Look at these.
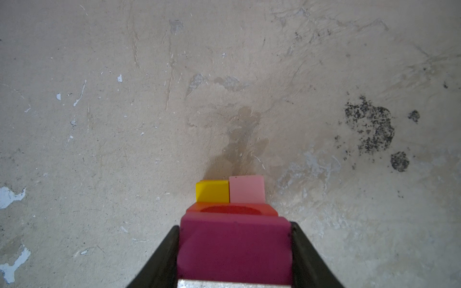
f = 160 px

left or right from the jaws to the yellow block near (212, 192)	Left.
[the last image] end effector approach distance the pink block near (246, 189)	0.043 meters.
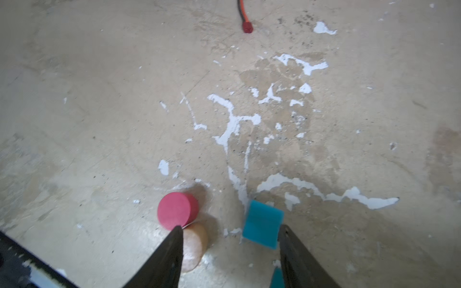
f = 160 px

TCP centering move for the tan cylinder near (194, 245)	Left: 0.028 meters, down: 0.044 meters.
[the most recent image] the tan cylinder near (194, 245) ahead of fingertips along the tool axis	0.022 meters.
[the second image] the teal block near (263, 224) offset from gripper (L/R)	Right: 0.029 meters.
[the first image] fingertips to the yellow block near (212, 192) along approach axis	0.043 meters.
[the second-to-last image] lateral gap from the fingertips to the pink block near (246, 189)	Right: 0.016 meters.
